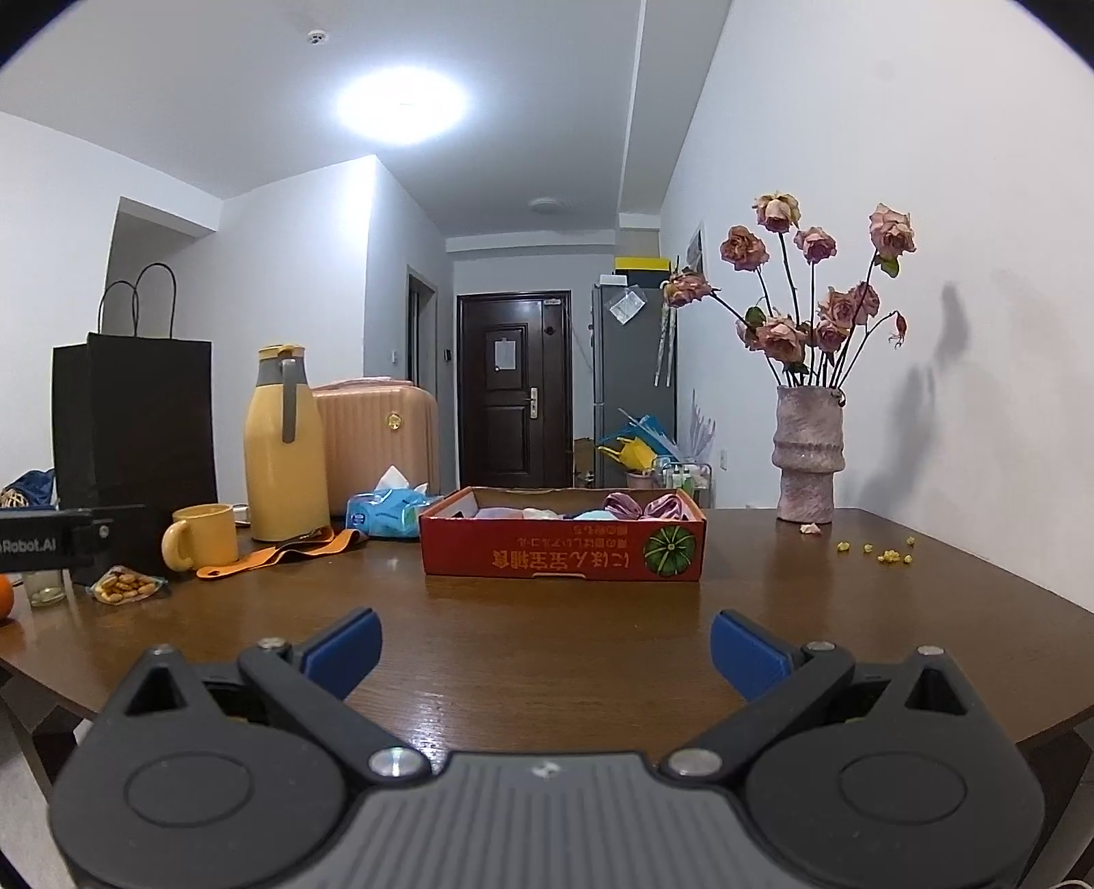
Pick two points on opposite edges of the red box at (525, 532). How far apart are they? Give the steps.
Actual span ≈ 31.9 cm
Opposite edges: (420, 530), (704, 537)
Apparent span = √((704 − 420)² + (537 − 530)²) = 284 px
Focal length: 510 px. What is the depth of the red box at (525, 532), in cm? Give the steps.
Distance = focal length × actual span / apparent span = 510 × 31.9 / 284 = 57.3 cm
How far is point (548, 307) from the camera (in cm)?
487.5
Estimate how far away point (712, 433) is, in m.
2.337
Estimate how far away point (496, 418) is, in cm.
508.3
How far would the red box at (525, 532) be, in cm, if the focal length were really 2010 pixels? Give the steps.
Distance = focal length × actual span / apparent span = 2010 × 31.9 / 284 = 225.8 cm
